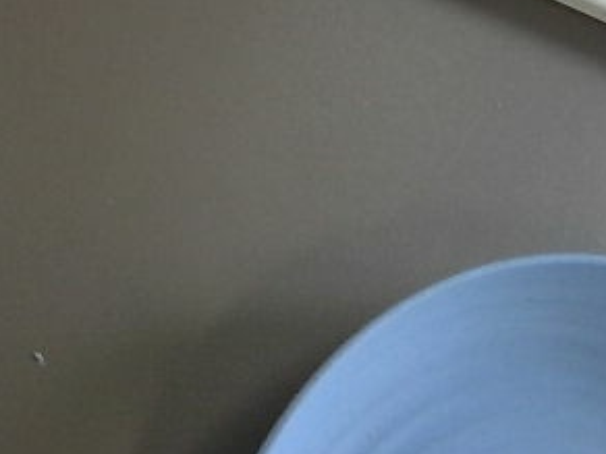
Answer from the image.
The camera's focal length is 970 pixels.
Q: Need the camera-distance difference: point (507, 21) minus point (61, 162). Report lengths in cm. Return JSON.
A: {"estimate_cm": 6.9}
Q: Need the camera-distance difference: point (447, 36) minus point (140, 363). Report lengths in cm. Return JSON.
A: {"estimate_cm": 6.3}
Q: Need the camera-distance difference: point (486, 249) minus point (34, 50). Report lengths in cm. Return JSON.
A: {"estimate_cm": 4.0}
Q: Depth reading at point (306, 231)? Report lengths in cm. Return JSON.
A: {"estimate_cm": 26.7}
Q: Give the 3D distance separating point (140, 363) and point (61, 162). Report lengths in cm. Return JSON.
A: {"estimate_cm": 5.5}
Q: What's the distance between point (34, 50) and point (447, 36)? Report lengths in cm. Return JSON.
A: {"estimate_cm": 12.9}
